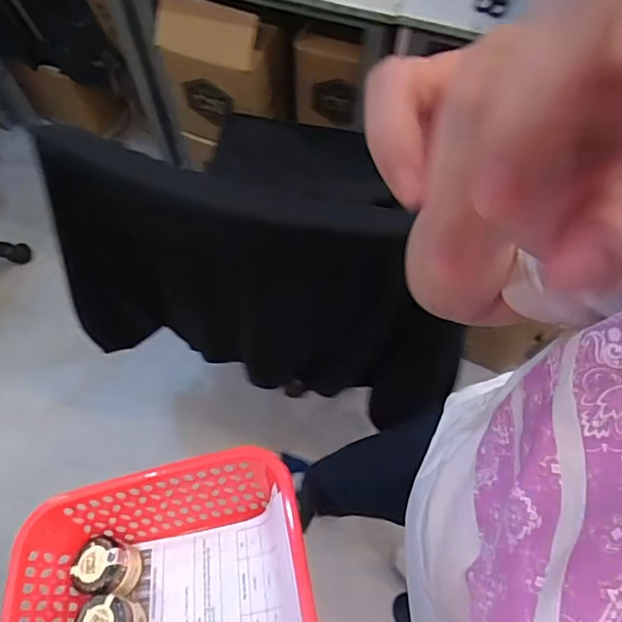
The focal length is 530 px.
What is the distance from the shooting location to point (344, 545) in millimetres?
1298

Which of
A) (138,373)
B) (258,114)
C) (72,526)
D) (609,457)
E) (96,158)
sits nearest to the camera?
(609,457)

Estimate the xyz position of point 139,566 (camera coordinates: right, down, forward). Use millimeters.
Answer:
(-143, 212, 439)

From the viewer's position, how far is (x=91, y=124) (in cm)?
172.1

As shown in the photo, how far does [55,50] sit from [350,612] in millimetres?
1670

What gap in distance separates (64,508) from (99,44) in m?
1.42

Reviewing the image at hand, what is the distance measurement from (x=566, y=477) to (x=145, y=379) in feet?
4.46

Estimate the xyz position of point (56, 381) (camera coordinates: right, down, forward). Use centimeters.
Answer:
(-69.3, 19.3, 144.0)

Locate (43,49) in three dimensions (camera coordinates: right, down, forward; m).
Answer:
(-0.751, -0.734, 1.481)

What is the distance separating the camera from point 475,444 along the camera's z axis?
0.41 metres

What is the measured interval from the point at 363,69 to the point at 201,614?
1124 mm

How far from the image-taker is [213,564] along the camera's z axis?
43.8 centimetres

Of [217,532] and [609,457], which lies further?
[217,532]

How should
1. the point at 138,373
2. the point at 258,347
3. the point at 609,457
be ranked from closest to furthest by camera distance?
the point at 609,457, the point at 258,347, the point at 138,373

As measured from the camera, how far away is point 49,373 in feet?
4.71

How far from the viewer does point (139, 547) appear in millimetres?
458

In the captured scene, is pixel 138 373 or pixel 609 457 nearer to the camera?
pixel 609 457

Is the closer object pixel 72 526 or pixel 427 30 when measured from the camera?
pixel 72 526

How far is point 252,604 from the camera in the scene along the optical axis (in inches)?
16.34

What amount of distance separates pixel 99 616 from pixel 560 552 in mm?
331

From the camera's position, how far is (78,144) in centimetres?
59.3

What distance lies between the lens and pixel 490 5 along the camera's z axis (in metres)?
1.01

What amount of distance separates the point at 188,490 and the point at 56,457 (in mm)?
1153
